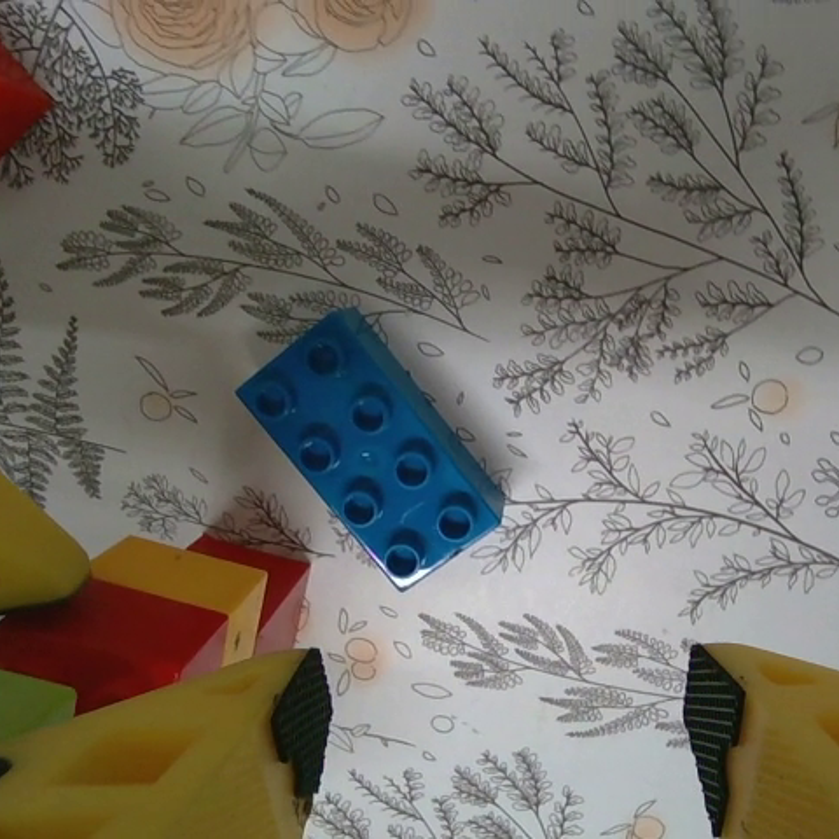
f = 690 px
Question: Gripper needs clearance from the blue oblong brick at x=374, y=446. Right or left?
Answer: Right.

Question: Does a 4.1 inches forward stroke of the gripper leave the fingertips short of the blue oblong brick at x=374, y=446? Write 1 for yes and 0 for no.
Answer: 0

